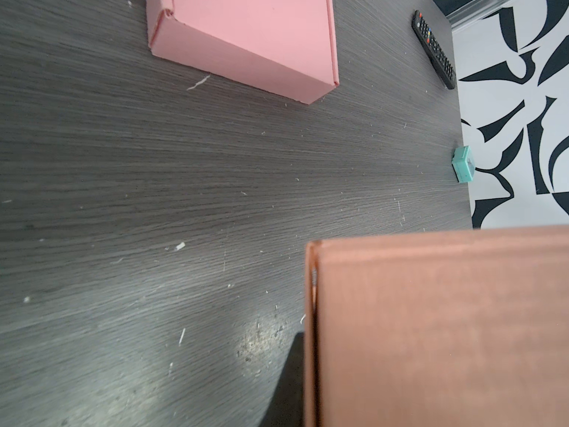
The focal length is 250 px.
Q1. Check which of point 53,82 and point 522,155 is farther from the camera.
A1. point 522,155

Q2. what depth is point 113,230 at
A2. 6.5 inches

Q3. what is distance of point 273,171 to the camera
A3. 9.3 inches

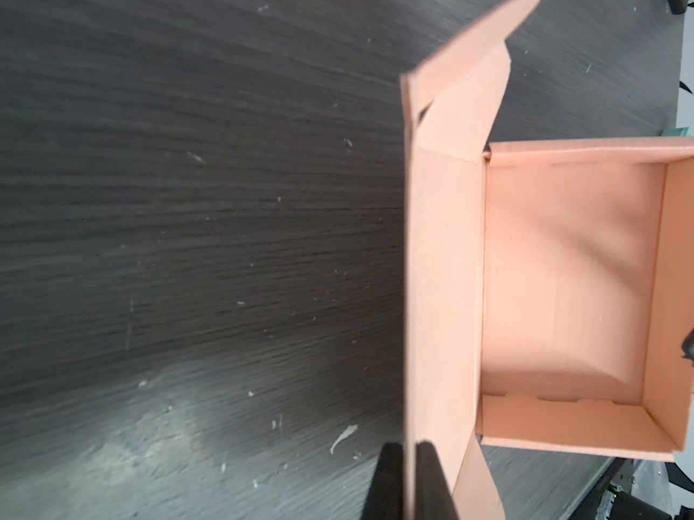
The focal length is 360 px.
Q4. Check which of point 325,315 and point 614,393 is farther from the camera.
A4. point 614,393

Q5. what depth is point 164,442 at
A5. 5.2 inches

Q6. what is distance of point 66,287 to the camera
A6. 4.6 inches

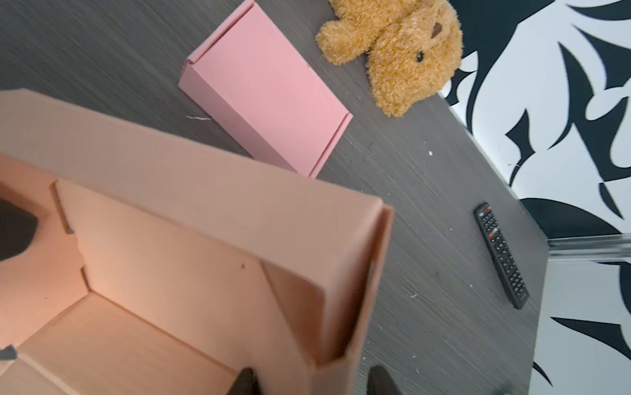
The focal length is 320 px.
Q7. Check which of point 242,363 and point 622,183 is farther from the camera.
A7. point 622,183

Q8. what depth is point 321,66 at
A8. 16.1 inches

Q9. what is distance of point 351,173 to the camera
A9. 16.1 inches

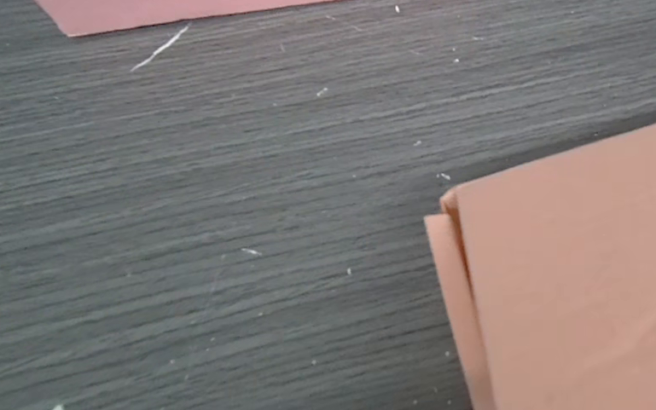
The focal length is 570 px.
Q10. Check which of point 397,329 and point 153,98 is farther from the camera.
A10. point 153,98

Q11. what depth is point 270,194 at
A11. 7.7 inches

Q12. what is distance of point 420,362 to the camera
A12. 6.3 inches

